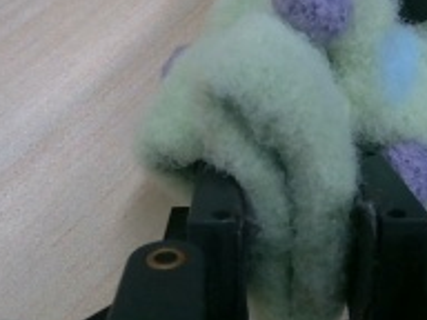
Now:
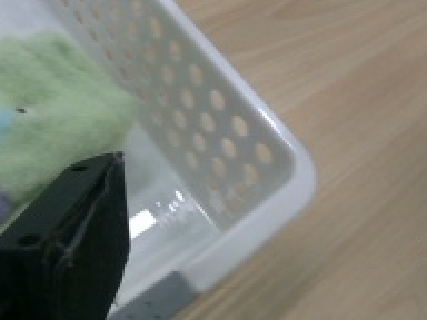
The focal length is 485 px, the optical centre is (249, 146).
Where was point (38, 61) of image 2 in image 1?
out of view
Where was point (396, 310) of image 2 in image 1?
hidden
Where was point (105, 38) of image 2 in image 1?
out of view
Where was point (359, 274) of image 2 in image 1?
[31, 251]
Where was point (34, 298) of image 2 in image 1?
on the gripper
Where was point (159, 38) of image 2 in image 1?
out of view
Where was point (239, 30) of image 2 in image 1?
out of view
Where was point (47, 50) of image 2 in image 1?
out of view
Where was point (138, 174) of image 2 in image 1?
out of view
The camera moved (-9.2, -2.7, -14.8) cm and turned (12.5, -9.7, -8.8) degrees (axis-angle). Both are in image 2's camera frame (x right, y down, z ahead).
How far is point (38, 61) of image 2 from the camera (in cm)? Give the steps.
Match in image 1: out of view, so can't triangulate
Estimated depth ≈ 21.2 cm
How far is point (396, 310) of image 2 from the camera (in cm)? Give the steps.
Match in image 1: hidden, so can't triangulate
Estimated depth ≈ 24.8 cm
